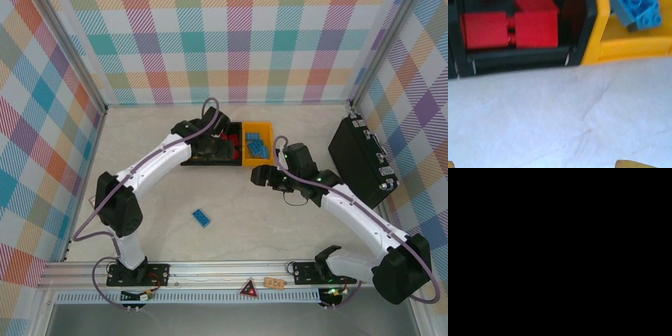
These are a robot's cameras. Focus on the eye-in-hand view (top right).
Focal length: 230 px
the yellow bin seen at 631,46 → point 460,68 length - 169 mm
closest between point 606,144 and the yellow bin seen at 631,46 - the yellow bin seen at 631,46
farther one between point 532,25 and point 553,87 - point 553,87
distance camera to point 460,68 - 194 mm
